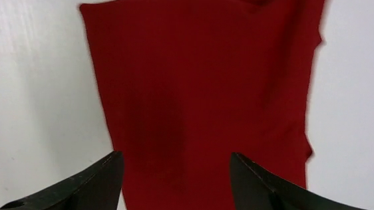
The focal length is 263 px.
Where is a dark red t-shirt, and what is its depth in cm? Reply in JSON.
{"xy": [204, 80], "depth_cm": 24.4}
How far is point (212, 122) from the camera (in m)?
0.261
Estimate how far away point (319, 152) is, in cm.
33.5
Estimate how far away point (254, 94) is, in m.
0.254
